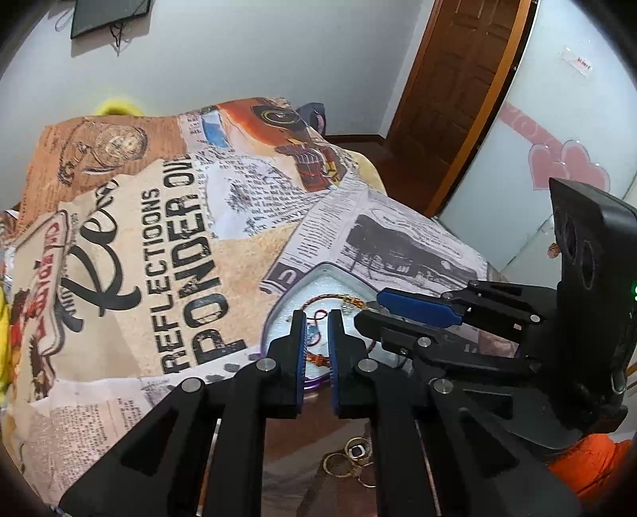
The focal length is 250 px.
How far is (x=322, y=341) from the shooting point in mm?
161

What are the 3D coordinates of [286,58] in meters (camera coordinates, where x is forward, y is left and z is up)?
(1.058, 0.192, 1.143)

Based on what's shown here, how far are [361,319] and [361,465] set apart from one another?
0.105 m

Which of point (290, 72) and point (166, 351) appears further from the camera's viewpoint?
point (290, 72)

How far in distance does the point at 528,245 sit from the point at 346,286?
89.6 centimetres

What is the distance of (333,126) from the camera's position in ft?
5.535

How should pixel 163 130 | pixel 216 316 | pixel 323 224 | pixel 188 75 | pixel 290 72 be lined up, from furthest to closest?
pixel 290 72 → pixel 188 75 → pixel 163 130 → pixel 323 224 → pixel 216 316

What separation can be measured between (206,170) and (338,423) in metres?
0.311

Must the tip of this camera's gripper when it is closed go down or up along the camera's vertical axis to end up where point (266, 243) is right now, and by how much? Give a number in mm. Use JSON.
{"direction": "up", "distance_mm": 48}

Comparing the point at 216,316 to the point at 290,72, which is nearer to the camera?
the point at 216,316

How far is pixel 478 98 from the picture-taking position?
115.9 centimetres

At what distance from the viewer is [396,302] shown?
0.502 feet

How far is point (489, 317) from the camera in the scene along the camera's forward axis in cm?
11.9

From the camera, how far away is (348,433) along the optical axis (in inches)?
5.32

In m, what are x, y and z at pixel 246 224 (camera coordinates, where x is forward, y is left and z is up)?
(0.251, 0.078, 0.034)

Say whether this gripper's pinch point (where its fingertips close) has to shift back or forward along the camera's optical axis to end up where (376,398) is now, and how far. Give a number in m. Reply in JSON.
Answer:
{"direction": "back", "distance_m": 0.067}

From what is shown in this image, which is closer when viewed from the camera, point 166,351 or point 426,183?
point 166,351

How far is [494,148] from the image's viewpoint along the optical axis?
824mm

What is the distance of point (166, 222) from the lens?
0.221 metres

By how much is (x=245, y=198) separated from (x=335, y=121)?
1.696 meters

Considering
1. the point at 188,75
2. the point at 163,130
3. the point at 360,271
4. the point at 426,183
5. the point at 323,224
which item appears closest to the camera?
the point at 360,271

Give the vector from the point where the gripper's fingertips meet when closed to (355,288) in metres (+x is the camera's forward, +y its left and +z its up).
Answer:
(0.057, -0.028, 0.010)

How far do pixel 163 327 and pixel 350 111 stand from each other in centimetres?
193.4

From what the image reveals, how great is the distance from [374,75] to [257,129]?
1537 mm

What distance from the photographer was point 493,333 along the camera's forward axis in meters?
0.120

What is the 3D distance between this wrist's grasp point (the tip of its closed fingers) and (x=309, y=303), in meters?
0.047

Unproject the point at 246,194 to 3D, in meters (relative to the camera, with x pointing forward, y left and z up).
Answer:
(0.280, 0.088, 0.075)
